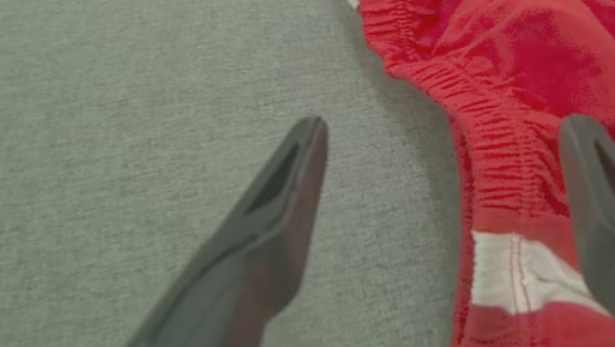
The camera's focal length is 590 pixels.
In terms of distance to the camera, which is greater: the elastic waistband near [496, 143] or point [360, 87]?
point [360, 87]
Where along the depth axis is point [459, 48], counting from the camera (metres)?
0.195 m
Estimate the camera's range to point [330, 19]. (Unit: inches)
10.1 in
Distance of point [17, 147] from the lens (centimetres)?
22.8 cm
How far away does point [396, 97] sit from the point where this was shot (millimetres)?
220 mm
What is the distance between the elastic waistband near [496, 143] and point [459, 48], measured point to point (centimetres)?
5.5 cm
